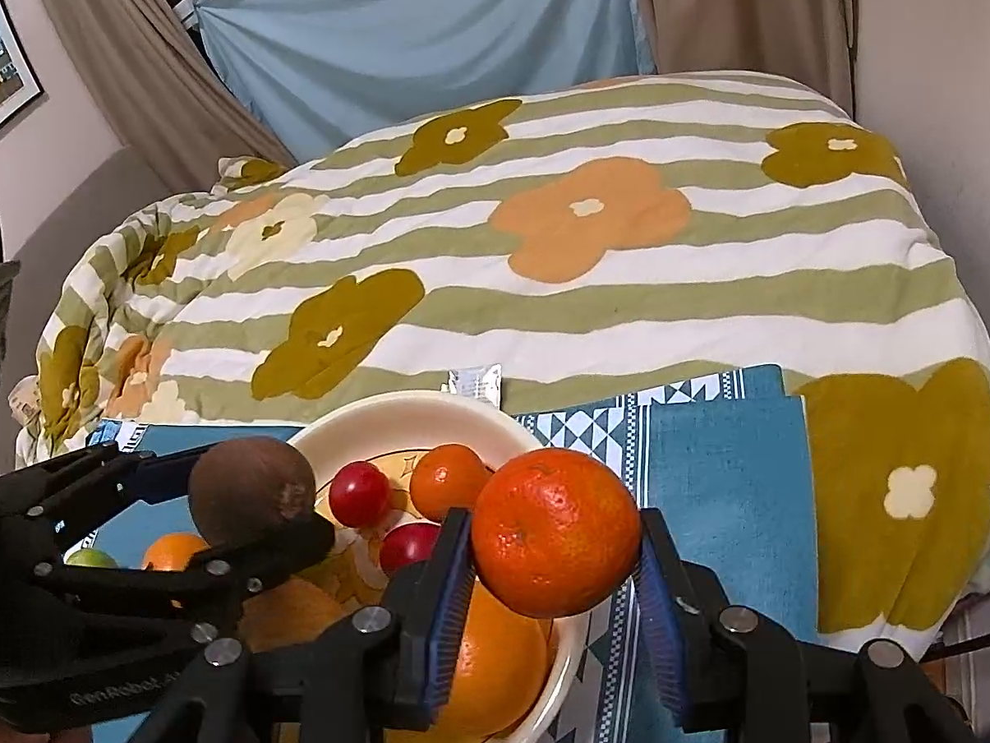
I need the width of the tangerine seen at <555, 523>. approx. 1.4 in
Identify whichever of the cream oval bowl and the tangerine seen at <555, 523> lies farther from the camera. the cream oval bowl
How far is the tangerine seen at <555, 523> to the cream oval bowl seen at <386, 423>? approx. 7.0 in
